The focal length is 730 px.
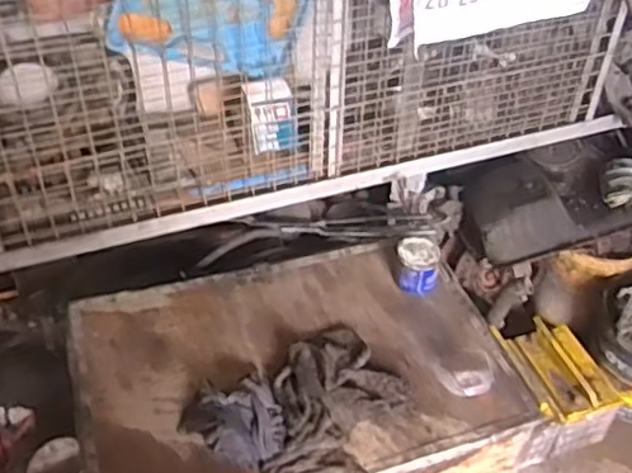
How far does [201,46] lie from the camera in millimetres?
1445

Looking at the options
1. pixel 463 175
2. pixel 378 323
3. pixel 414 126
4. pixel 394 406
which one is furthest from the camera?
pixel 463 175

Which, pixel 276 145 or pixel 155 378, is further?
pixel 276 145

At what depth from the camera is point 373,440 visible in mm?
1418

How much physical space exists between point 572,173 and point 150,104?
1.199 metres

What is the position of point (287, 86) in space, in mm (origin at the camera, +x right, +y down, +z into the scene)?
(-64, -340, 1630)

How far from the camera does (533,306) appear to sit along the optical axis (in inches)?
82.02

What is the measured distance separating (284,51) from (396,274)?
0.571 metres

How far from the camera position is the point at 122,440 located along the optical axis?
136.2cm

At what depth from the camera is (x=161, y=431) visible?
1.404 metres

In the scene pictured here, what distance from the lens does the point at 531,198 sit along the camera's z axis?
1.840m

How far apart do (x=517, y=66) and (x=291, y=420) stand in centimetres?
102.9

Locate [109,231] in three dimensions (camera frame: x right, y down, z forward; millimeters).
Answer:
(-459, -14, 1650)

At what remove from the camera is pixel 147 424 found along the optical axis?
55.90 inches

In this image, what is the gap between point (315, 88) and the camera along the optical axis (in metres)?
1.601

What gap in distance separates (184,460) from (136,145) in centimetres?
67.5

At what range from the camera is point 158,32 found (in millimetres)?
1397

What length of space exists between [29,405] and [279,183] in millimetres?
818

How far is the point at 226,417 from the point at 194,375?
0.172 meters

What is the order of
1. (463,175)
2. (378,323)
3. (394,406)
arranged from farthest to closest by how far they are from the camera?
(463,175) → (378,323) → (394,406)

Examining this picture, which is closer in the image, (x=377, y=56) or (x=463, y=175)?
(x=377, y=56)

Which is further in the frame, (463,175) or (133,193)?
(463,175)

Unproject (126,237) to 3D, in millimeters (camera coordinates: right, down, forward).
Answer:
(-425, 0, 1661)
